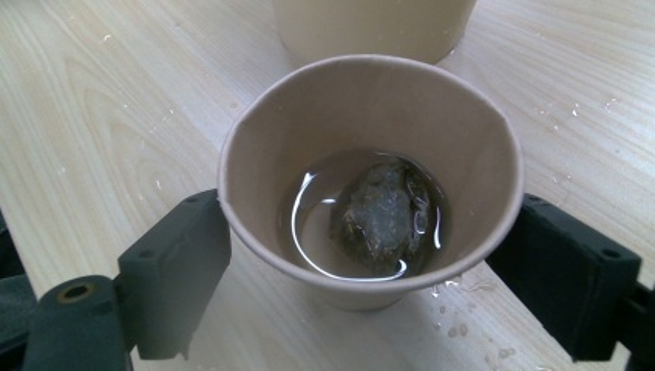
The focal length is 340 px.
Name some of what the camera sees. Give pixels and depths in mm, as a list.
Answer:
- wet tea bag (382, 212): 119 mm
- paper cup (371, 178): 127 mm

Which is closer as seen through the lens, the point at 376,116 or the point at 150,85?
the point at 376,116

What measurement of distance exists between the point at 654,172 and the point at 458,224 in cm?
13.4

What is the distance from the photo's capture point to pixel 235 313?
148 mm

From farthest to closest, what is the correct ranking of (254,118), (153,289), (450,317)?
(450,317) → (254,118) → (153,289)

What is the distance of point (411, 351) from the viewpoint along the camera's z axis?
136mm

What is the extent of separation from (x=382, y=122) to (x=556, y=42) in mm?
177

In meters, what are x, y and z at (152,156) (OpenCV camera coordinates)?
(-0.101, -0.016, 0.193)

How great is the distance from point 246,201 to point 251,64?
0.551 ft

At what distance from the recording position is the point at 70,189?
0.610 ft

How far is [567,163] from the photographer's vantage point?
0.173 m

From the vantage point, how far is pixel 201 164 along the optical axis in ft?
0.616

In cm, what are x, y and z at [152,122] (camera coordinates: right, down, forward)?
(-10.8, -3.8, 20.6)

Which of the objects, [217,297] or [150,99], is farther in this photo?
[150,99]

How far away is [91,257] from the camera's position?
0.165 meters

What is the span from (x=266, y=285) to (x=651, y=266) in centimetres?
17.0

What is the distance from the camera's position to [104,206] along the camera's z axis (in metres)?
0.179

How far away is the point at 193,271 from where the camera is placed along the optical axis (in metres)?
0.074
